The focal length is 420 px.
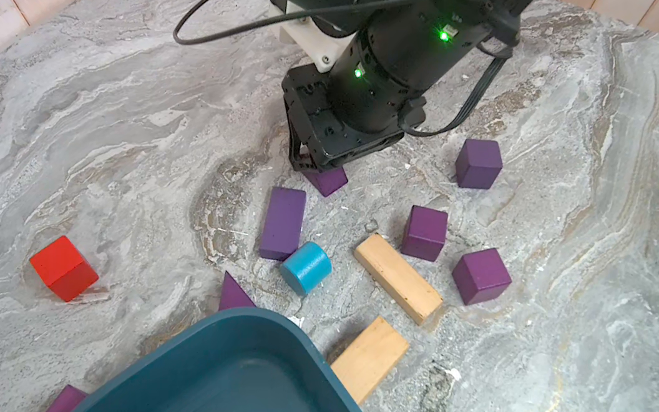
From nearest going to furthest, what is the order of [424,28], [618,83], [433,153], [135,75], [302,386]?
[424,28]
[302,386]
[433,153]
[135,75]
[618,83]

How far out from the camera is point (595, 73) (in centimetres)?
49.0

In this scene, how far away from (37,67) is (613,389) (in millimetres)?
598

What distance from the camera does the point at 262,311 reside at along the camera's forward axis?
0.252m

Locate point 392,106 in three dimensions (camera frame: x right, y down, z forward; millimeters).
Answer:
(40, -58, 275)

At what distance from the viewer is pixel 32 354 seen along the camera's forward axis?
0.962 feet

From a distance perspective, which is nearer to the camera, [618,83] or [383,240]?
[383,240]

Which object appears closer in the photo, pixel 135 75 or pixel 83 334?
pixel 83 334

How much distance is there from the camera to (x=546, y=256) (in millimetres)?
359

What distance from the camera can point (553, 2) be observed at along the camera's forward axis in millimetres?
561

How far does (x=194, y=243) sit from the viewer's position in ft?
1.141

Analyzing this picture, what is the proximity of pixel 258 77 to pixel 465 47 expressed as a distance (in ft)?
0.913

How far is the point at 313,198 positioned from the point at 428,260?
0.112 metres

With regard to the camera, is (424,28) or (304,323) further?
(304,323)

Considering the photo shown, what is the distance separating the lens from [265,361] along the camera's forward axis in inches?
11.59

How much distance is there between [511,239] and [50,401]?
37.4 cm

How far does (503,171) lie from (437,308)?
0.521 feet

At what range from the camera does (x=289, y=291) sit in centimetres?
33.0

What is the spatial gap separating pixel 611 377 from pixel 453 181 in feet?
0.619

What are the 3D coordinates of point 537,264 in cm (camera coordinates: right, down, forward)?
(17.4, 4.8, 35.5)

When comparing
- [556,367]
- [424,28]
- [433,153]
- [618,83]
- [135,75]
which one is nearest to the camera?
[424,28]

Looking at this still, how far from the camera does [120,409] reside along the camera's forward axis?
24.1cm

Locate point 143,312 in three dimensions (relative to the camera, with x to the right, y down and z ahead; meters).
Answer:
(-0.143, 0.077, 0.314)
